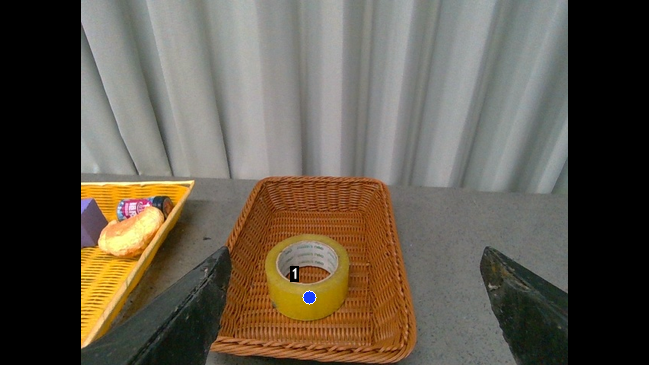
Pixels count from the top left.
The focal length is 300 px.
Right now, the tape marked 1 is 280 millimetres from the gripper tips.
